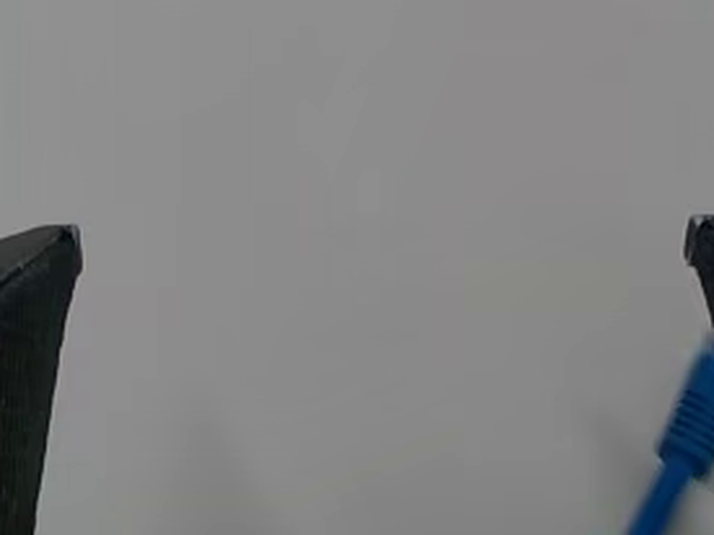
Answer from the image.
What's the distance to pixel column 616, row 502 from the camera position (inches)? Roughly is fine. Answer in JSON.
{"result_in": 7}

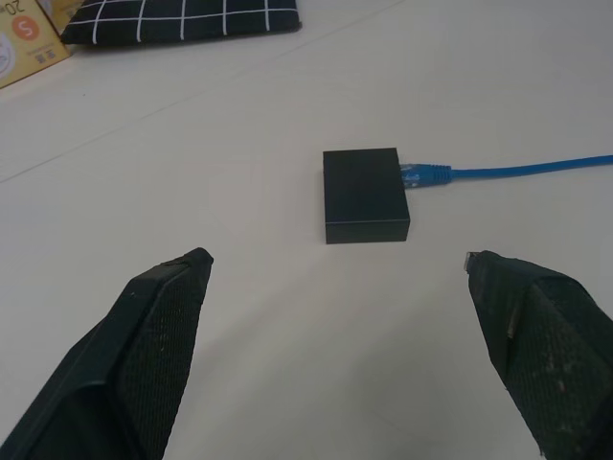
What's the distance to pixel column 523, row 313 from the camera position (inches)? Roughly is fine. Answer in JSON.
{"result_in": 3}

